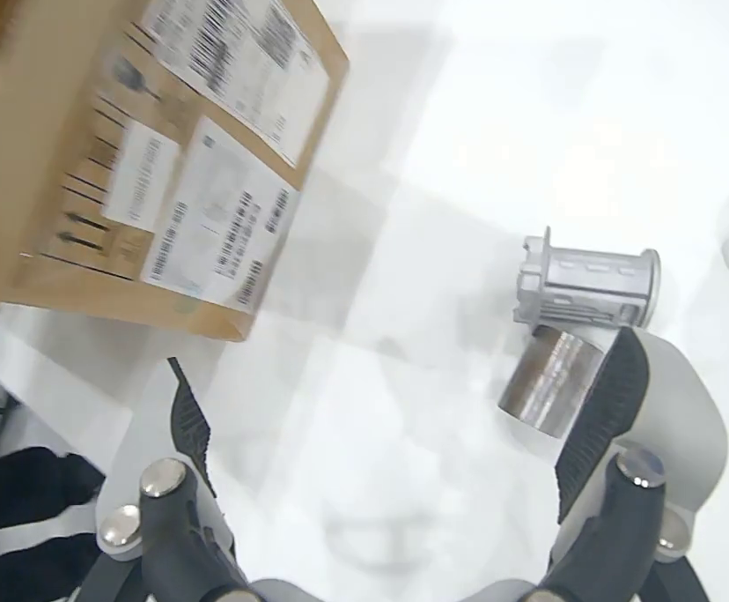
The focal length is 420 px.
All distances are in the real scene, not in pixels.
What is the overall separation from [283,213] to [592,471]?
0.287 meters

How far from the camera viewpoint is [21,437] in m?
1.221

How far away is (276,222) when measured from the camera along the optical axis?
12.67 inches

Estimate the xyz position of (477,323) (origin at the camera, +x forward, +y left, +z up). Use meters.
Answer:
(0.262, -0.070, -0.016)

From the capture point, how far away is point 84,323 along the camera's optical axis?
41.8 cm

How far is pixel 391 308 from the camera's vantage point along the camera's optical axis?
0.949 ft

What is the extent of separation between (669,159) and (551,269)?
0.110 m

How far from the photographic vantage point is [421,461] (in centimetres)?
26.3

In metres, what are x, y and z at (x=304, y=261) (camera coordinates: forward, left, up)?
(0.326, 0.046, 0.027)

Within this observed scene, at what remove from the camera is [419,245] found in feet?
0.944

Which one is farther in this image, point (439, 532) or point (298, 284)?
point (298, 284)

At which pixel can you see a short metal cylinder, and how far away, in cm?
[543,381], 21.3 cm

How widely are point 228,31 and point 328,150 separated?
106 millimetres

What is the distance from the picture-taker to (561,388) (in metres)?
0.210

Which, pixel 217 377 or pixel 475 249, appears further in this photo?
pixel 217 377

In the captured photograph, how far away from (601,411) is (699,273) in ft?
0.622

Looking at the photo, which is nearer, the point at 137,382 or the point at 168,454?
the point at 168,454

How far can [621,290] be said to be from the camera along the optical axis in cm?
19.4
